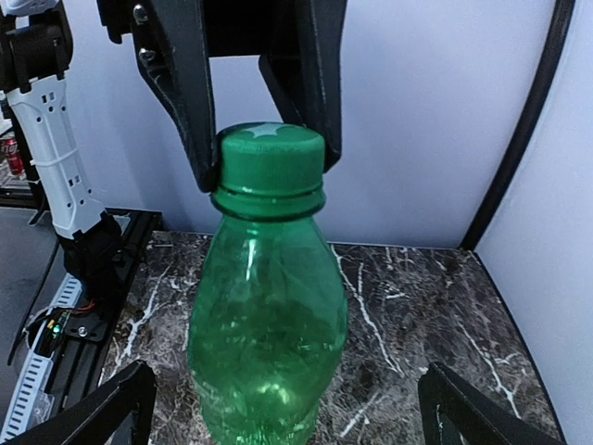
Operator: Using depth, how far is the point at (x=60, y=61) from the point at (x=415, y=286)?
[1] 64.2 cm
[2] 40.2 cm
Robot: 1
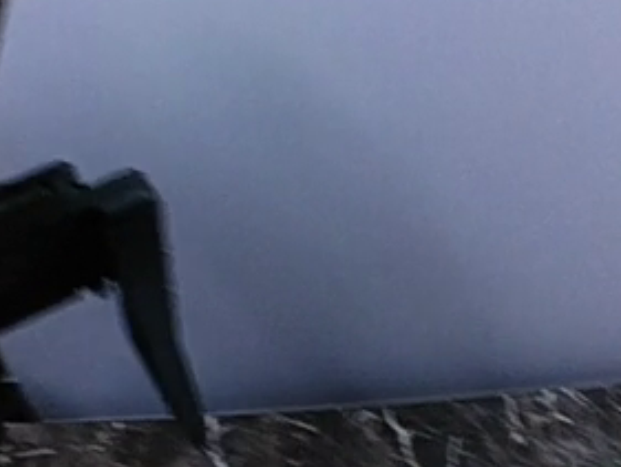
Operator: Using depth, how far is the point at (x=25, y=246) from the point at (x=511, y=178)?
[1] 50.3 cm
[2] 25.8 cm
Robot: 1
